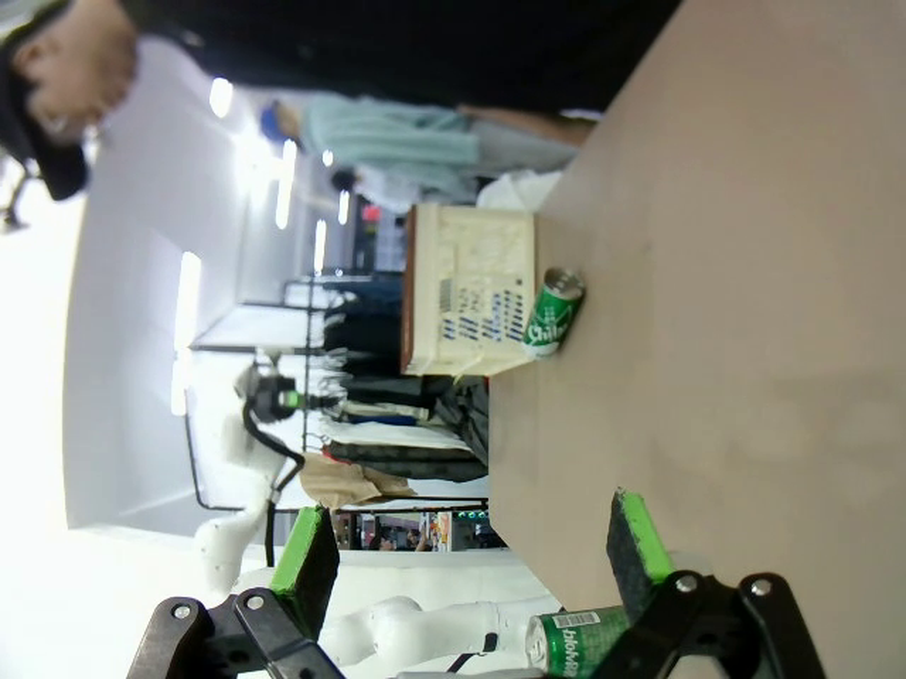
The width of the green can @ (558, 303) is 5.4 cm.
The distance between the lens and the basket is 81.1 cm.
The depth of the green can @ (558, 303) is 61.6 cm.
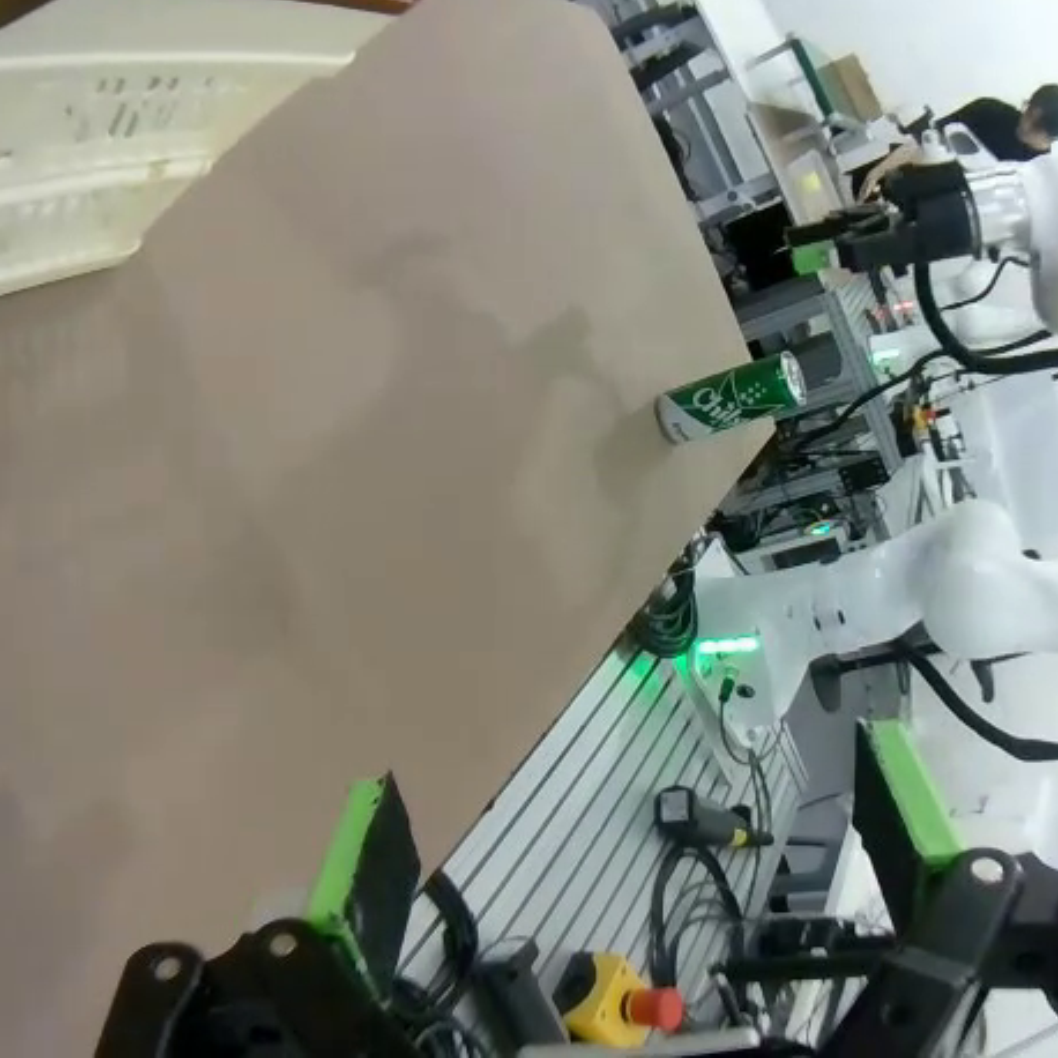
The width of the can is 5.1 cm.
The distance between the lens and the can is 73.2 cm.
